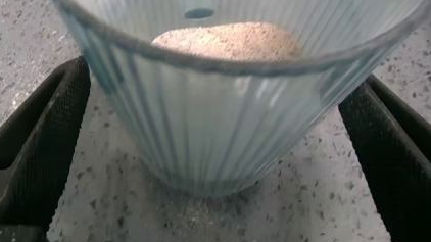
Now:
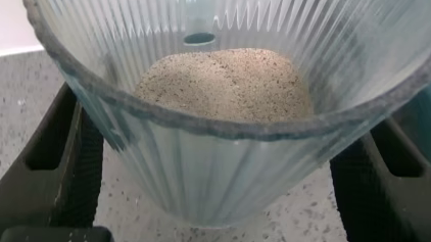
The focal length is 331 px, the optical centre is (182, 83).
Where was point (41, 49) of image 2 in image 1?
out of view
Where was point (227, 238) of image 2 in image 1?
[292, 187]
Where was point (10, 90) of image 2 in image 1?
out of view
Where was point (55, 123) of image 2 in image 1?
on the gripper
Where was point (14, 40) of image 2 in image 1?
out of view
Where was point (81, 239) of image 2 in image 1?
on the gripper
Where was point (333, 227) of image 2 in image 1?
out of view
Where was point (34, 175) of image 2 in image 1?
on the gripper
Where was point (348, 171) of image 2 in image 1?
on the gripper
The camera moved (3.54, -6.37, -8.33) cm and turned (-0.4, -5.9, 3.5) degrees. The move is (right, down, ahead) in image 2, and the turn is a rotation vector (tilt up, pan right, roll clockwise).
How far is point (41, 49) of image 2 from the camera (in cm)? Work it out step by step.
Match in image 1: out of view, so can't triangulate
Depth by eye ≈ 33.4 cm
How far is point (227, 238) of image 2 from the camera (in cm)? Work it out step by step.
Match in image 1: (292, 187)
Lens distortion: small
With the camera's turn undone = (292, 187) rotated by (0.4, 5.9, -3.5) degrees = (337, 181)
Parallax in x = 337 - 227 = 110 px
Pixels from centre = 337 - 182 = 155 px
Depth = (focal length * move right - pixels from centre * move ahead) / parallax = (331 * 3.54 - 155 * (-8.33)) / 110 = (1171.74 - (-1291.15)) / 110 = 2462.89 / 110 = 22.4 cm
